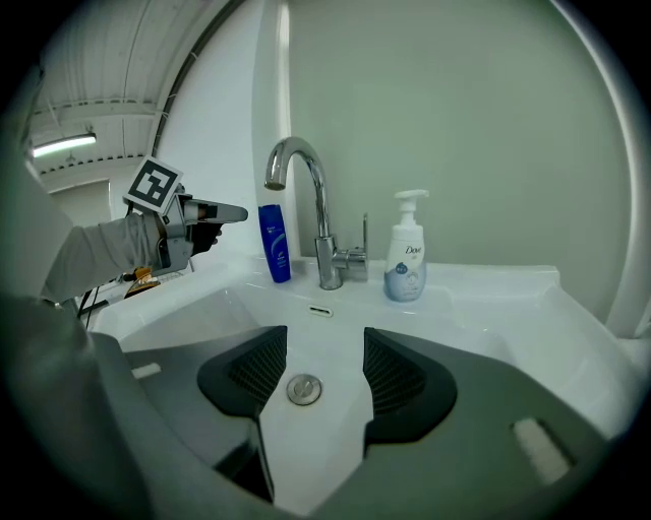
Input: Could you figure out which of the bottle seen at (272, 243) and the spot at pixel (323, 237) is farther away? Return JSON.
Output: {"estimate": "bottle seen at (272, 243)"}
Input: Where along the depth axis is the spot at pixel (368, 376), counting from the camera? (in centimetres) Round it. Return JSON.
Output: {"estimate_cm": 8}
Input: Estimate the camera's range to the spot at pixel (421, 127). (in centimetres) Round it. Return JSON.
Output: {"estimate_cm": 30}
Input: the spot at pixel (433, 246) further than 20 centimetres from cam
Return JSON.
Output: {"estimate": true}
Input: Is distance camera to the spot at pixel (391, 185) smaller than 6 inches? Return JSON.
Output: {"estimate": false}
